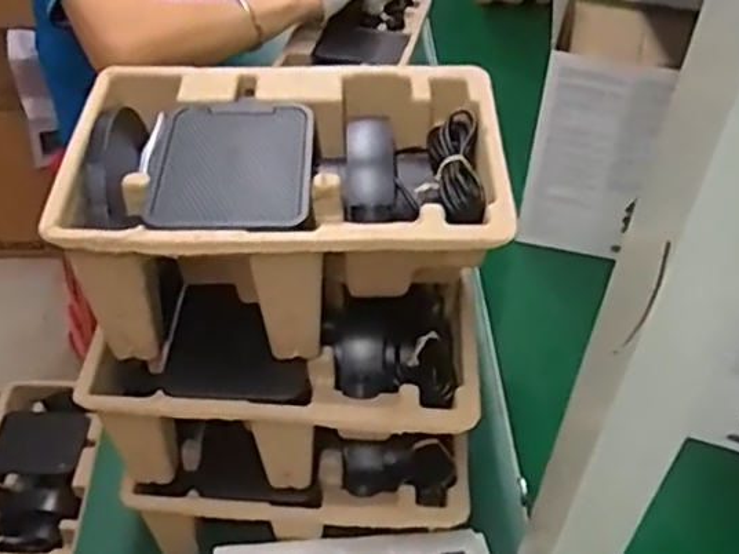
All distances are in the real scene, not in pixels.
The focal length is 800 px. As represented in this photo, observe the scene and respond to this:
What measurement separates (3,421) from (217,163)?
64.0cm

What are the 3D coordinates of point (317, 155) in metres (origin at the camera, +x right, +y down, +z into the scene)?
(-0.030, -0.071, 0.466)

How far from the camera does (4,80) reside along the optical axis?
1512 millimetres

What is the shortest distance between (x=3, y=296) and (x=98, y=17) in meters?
1.13

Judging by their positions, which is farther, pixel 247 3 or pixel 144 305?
pixel 247 3

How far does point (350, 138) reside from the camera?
1.486 feet

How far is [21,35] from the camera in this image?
1.40 m

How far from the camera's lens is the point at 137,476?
0.52m

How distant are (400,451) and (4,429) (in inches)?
21.99

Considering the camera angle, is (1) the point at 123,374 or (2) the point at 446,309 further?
(2) the point at 446,309

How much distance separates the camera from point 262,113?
17.41 inches

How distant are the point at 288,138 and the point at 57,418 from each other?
0.64m

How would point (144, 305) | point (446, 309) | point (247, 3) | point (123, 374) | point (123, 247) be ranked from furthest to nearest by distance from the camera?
point (247, 3), point (446, 309), point (123, 374), point (144, 305), point (123, 247)

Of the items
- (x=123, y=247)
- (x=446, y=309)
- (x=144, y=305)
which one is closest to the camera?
(x=123, y=247)

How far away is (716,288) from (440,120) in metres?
0.22

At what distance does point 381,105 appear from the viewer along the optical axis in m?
0.46

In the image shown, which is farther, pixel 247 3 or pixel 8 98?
pixel 8 98

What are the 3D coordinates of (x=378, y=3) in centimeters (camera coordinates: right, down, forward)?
(1.1, -33.1, 96.6)

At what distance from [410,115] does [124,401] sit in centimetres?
22.7

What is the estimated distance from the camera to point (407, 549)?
1.791ft

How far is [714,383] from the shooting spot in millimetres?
634

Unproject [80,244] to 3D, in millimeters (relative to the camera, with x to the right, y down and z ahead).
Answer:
(-134, -15, 373)

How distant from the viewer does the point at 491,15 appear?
127.0cm
